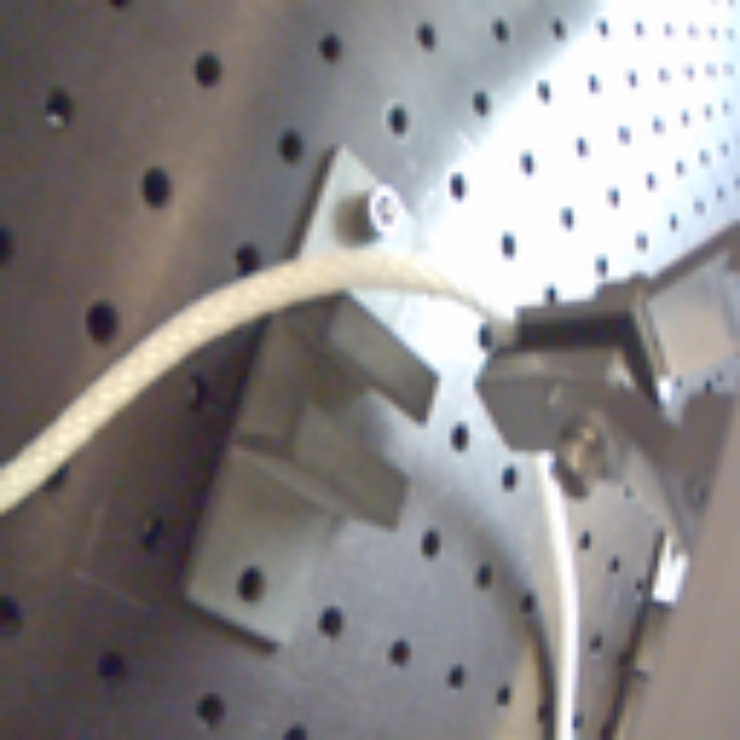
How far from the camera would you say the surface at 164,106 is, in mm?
Approx. 119 millimeters.
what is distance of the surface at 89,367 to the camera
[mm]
Approx. 110 millimeters.
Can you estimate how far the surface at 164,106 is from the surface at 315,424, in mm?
Approx. 60 millimeters.
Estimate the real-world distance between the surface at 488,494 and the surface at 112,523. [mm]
Approx. 107 millimeters.
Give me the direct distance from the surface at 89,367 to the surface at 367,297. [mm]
Approx. 67 millimeters.
